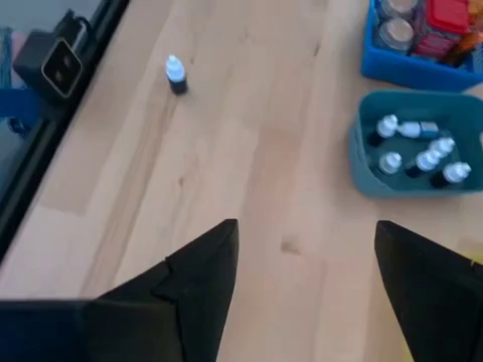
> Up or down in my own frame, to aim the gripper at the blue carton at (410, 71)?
up
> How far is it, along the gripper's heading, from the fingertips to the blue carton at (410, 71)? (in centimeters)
29.5 centimeters
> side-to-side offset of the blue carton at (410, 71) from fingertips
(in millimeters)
137 millimeters right
